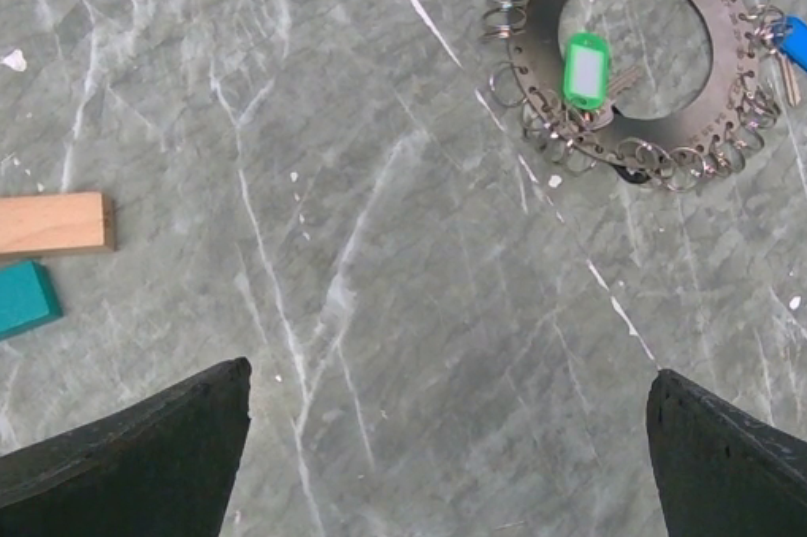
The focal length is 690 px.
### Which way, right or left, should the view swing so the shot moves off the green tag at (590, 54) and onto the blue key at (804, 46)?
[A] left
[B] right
B

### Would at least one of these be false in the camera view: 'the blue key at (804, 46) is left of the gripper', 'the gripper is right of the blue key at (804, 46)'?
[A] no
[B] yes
B

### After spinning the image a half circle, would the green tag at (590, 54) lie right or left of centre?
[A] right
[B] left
B

